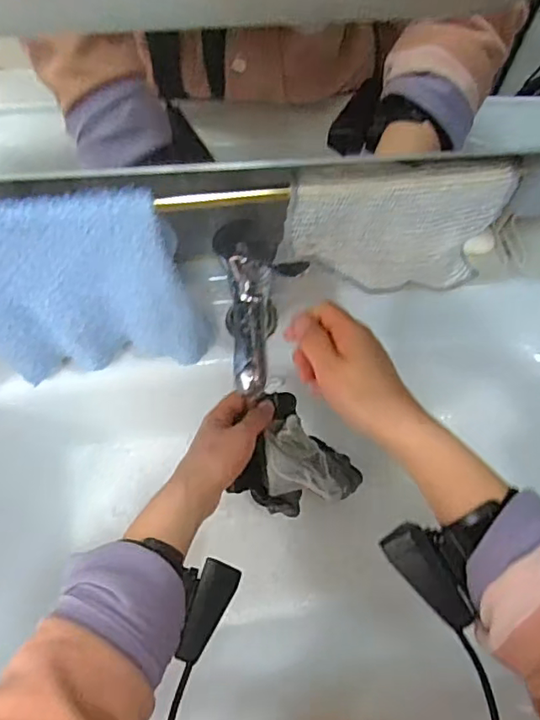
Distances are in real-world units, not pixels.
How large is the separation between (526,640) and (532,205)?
25.9 centimetres

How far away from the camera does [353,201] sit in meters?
0.335

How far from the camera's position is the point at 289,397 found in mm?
535

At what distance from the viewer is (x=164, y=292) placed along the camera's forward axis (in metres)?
0.405

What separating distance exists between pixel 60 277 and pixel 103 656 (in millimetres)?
242

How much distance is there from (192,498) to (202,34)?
1.571 ft

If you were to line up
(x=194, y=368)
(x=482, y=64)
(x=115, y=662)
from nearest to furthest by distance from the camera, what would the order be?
(x=115, y=662), (x=482, y=64), (x=194, y=368)

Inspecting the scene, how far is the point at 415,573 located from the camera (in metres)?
0.375

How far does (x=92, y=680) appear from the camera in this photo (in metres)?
0.319

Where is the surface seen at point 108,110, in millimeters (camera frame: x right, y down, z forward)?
(-137, -212, 477)

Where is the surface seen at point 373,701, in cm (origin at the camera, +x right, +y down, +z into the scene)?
(10.0, 32.9, 54.2)

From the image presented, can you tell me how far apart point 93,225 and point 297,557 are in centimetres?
48.2

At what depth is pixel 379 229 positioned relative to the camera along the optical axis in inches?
13.71

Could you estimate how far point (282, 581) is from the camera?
660 mm

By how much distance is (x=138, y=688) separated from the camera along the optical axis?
0.342m

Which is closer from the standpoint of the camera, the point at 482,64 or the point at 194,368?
the point at 482,64

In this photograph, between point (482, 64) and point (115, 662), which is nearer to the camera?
point (115, 662)

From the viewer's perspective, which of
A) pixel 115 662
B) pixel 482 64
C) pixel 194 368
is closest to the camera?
pixel 115 662

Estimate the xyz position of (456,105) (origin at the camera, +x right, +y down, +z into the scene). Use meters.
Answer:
(0.144, -0.196, 0.433)

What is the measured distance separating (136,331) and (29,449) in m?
0.241

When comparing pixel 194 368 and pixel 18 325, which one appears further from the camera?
pixel 194 368

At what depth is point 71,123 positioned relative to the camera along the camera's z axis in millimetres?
486

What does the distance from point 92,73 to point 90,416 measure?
15.23 inches
